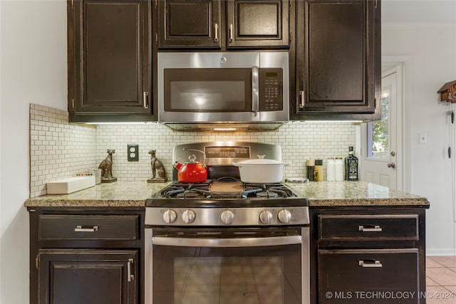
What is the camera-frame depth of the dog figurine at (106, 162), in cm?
191.0
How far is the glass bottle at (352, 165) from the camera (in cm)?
194.1
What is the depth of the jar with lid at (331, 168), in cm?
194.7
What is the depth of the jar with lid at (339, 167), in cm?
193.6
